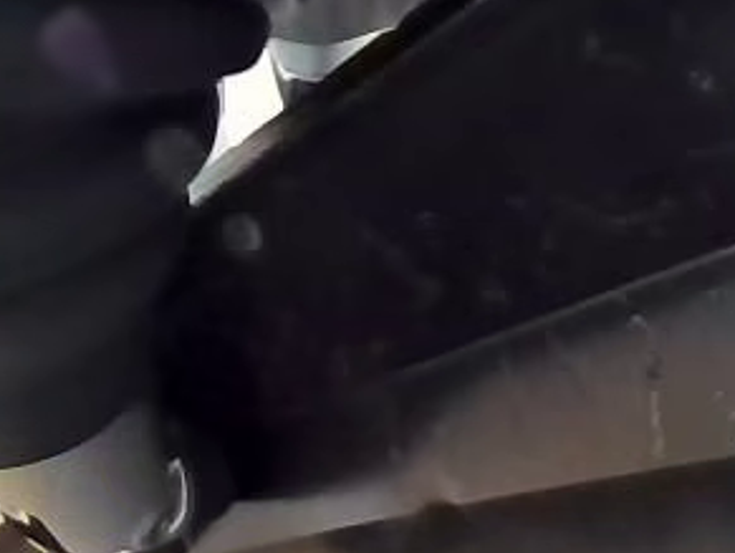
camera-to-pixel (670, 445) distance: 8.0 centimeters.
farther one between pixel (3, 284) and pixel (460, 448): Pixel (460, 448).
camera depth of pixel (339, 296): 9.5 centimeters.
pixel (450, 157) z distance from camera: 8.1 centimeters.
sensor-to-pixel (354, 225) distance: 8.8 centimeters.
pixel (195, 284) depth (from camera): 9.7 centimeters.
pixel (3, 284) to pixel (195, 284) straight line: 3.3 centimeters.
